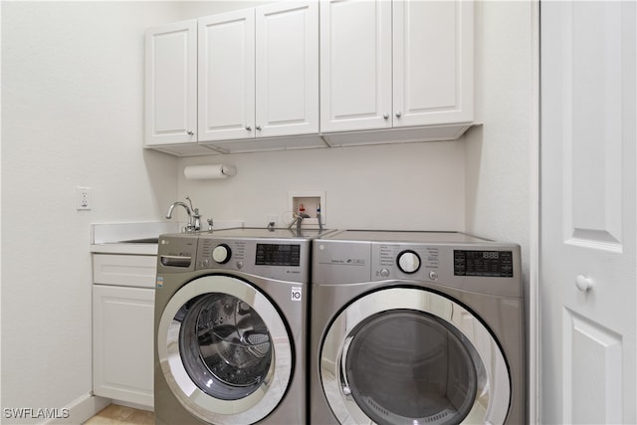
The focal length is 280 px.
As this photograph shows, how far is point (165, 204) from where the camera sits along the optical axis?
2.06m

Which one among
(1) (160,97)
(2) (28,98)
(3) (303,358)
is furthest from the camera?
(1) (160,97)

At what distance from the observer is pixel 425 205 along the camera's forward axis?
1.75m

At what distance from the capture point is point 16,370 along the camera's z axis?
3.89 ft

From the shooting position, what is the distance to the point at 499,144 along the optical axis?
46.1 inches

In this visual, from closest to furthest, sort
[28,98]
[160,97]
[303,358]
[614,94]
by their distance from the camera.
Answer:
[614,94] < [303,358] < [28,98] < [160,97]

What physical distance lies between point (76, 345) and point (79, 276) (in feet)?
1.17

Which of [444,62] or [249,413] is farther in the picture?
[444,62]

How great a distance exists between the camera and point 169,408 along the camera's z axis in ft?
3.84

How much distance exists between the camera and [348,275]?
3.31ft

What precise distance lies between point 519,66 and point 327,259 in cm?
101

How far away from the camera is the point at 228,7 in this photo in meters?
2.05

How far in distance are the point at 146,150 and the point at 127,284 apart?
919 millimetres

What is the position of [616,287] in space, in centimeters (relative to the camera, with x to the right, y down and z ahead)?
(68, 17, 63)

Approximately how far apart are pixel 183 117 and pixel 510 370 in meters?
2.05

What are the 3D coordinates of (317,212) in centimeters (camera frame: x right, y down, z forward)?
(-1, 0, 191)

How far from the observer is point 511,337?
89cm

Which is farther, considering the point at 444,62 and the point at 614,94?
the point at 444,62

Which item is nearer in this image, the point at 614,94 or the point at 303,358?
the point at 614,94

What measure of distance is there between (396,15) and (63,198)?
1938mm

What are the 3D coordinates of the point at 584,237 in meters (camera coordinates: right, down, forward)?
(0.71, 0.07, 0.74)

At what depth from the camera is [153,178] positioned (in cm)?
195

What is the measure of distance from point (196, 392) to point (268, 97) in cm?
153
